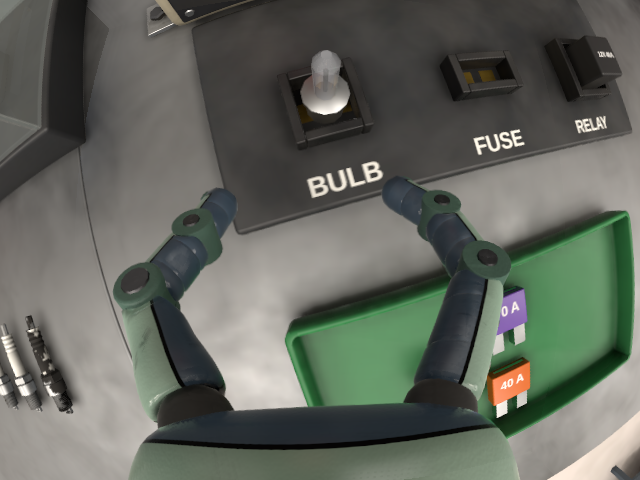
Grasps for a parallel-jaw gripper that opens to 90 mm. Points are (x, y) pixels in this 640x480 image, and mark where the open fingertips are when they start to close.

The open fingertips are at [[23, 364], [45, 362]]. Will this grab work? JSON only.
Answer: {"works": false, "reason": "finger_hits_object"}

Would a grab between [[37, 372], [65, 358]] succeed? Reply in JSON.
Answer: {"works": true}

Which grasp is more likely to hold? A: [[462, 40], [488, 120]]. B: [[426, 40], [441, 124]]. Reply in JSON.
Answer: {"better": "A", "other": "slips"}

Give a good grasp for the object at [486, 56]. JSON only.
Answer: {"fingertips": [[463, 43], [493, 115]]}

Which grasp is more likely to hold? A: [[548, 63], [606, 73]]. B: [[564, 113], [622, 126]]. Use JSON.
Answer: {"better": "A", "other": "misses"}

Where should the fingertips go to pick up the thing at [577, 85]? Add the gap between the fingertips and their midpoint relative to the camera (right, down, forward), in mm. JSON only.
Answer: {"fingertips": [[569, 35], [597, 107]], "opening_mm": 55, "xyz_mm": [178, -115, 134]}

